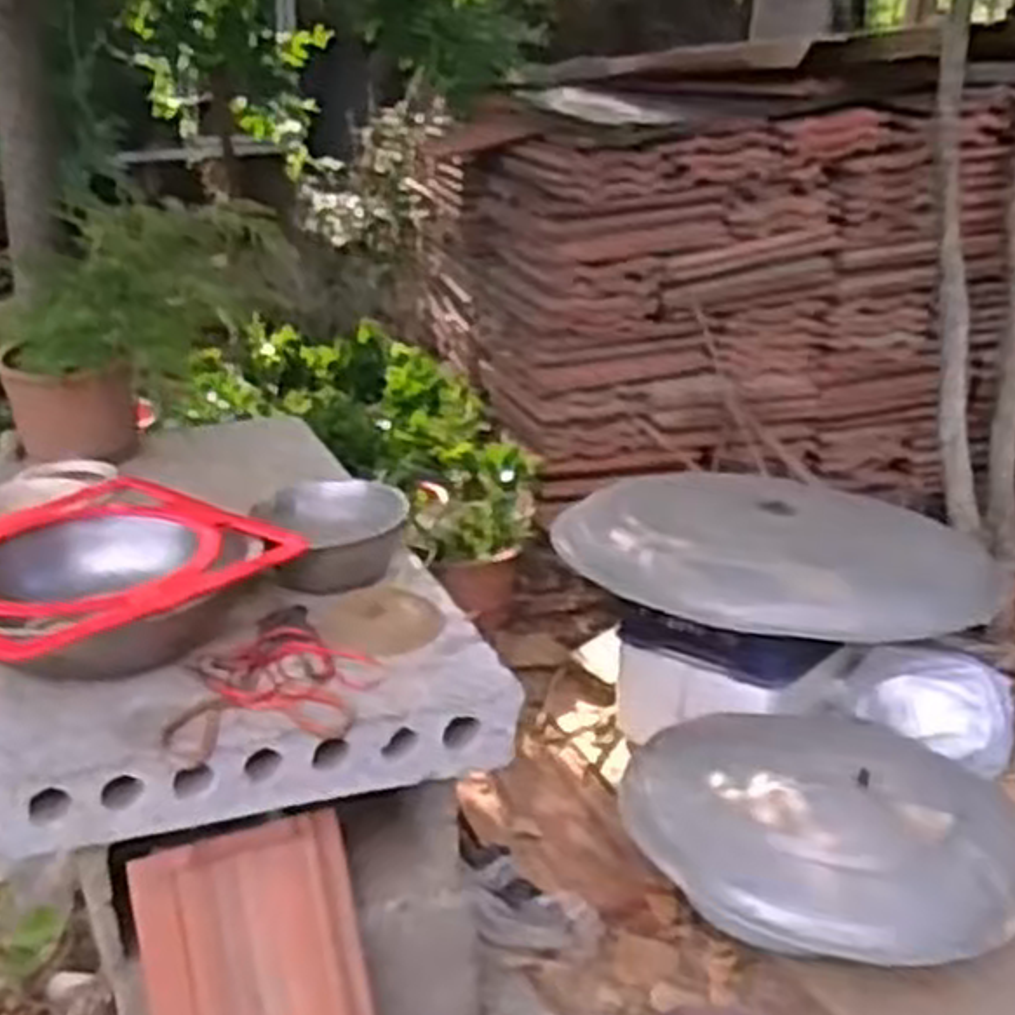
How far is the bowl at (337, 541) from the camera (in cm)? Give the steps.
Edges: (254, 512), (411, 513)
True size ≈ 17.3 cm
Size in the image = sqrt((411 - 254)^2 + (513 - 512)^2) = 157 px
Focal length ≈ 1290 px
Depth = focal length * true size / size in the image = 1290 * 17.3 / 157 = 142.1 cm
